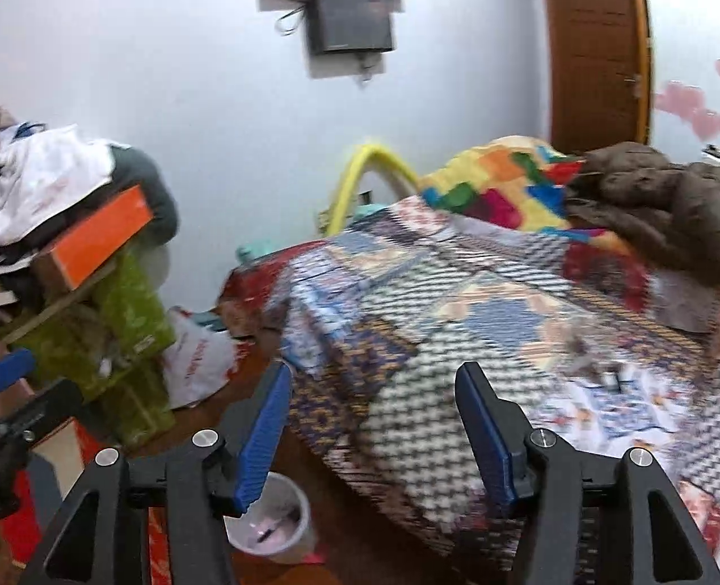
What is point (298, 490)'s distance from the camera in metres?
0.599

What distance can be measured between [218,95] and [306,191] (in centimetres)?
56.0

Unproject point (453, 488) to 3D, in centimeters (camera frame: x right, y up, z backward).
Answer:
(12.0, -25.7, -39.3)

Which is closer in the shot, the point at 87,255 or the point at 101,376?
the point at 87,255

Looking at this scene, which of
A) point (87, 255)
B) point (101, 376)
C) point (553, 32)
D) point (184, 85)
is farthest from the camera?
point (553, 32)

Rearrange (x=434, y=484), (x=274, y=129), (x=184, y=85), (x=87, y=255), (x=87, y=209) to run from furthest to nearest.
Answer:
(x=274, y=129) → (x=184, y=85) → (x=87, y=209) → (x=87, y=255) → (x=434, y=484)

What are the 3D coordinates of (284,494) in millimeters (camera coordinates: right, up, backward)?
(-170, -451, -675)

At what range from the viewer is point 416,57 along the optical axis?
1485 millimetres

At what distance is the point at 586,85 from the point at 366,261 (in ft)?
9.121

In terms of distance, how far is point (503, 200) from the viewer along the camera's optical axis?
85.5cm

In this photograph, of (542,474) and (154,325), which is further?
(154,325)

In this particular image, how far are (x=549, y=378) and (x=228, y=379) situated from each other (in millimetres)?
1022

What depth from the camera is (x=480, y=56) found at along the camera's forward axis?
1.765 metres

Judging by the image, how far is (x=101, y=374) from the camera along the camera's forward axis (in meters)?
0.680

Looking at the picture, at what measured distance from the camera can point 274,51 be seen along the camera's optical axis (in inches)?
42.33

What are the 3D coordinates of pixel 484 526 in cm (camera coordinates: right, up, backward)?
(15.3, -29.4, -34.6)

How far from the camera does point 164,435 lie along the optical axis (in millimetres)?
937

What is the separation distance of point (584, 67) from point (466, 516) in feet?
10.233

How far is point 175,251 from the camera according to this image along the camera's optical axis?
46.15 inches

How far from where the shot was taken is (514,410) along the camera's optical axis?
8.5 cm

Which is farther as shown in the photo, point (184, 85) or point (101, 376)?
point (184, 85)

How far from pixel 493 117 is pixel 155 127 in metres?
2.087

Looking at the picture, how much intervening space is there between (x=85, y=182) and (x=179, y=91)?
1.888ft
